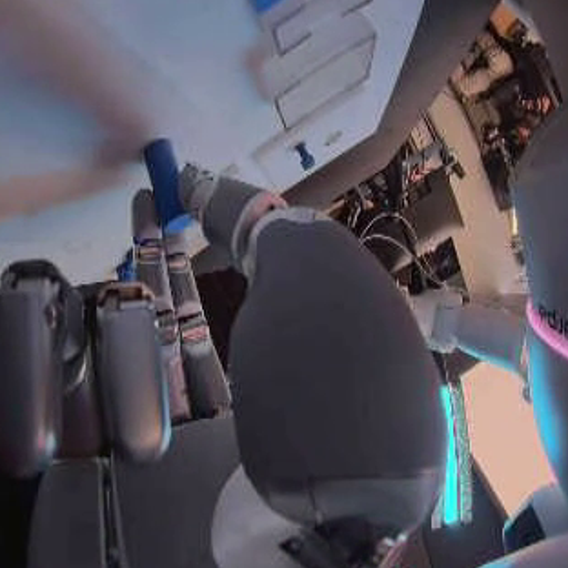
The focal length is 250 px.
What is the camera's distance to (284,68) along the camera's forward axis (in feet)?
0.348

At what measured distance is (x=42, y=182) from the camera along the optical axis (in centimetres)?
8.1

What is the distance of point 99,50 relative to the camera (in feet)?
0.182

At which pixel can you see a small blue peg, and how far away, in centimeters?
(164, 181), 10.6 centimeters

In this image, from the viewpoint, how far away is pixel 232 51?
97 mm

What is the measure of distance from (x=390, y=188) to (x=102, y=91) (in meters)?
0.848

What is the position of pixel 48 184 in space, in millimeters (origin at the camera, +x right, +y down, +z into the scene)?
(-122, -42, 85)

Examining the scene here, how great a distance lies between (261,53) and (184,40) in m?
0.045

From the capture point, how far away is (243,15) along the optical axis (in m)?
0.081

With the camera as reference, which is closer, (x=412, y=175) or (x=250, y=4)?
(x=250, y=4)

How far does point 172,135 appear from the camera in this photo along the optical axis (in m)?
0.124

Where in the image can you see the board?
[8,110]

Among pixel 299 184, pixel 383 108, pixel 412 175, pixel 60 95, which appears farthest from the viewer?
pixel 412 175

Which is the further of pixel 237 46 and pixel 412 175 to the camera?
pixel 412 175

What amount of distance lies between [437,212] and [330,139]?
1.517 m

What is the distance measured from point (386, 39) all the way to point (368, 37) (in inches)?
2.30

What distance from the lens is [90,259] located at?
0.183m

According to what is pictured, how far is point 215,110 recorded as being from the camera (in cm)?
12.8

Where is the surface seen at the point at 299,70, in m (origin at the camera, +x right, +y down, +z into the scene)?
(0.012, -0.090, 0.111)
